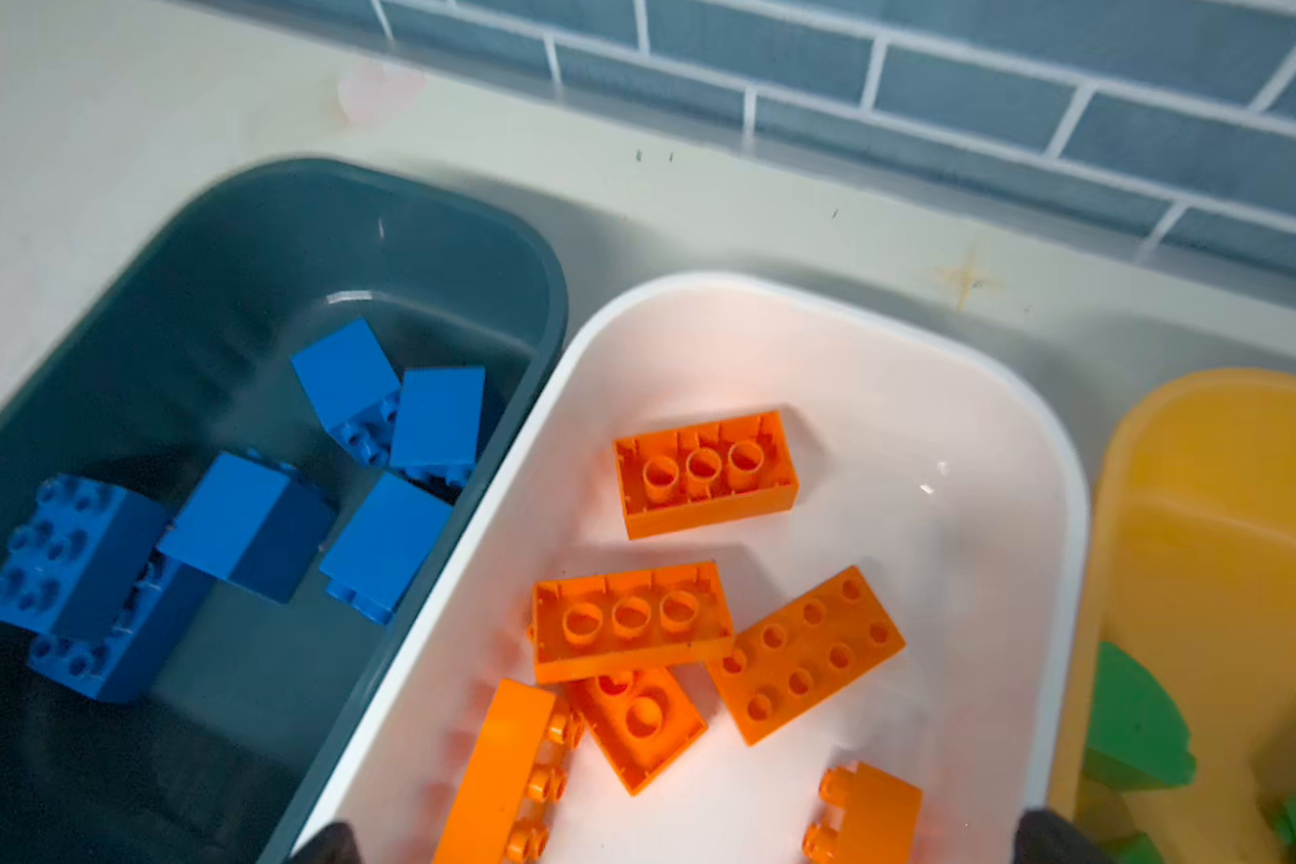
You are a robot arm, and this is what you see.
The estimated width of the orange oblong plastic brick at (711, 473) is 3.5 cm.
